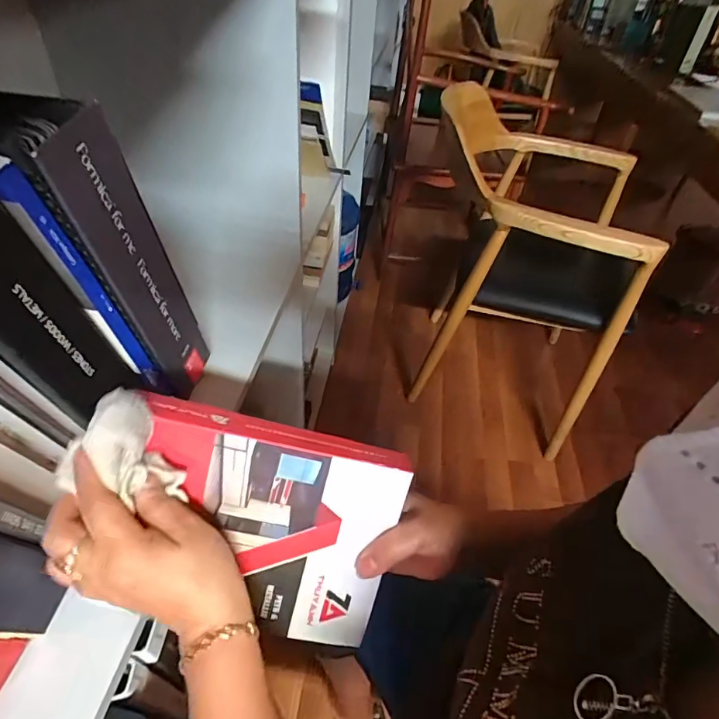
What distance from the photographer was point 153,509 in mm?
304

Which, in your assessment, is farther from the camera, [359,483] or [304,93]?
[304,93]

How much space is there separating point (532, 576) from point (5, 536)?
0.343 meters

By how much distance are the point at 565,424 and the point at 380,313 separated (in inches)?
29.16

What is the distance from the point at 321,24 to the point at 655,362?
5.127ft

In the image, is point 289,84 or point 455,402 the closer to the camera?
point 289,84

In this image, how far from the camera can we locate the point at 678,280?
1.622 metres

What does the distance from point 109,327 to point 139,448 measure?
15.1 centimetres

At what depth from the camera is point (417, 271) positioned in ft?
6.760

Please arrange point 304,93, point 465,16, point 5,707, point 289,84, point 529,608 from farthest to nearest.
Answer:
point 465,16
point 304,93
point 289,84
point 5,707
point 529,608

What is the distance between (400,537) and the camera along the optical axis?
34.8 cm

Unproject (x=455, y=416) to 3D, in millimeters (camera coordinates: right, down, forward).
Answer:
(278, 164, 1311)

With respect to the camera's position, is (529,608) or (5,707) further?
(5,707)

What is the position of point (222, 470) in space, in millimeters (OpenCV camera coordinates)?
(-101, 82, 334)

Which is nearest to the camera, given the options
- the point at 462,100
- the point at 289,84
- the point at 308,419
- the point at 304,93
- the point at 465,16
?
the point at 289,84

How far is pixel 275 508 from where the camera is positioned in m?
0.342

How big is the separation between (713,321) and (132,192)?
76.06 inches

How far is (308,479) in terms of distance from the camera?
338mm

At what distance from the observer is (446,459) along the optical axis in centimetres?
126.8

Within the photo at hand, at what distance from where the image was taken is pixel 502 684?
0.256 m

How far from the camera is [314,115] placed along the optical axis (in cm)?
79.8

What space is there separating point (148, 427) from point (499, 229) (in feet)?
2.662

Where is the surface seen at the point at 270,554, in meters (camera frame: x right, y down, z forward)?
(-0.068, 0.149, 0.349)
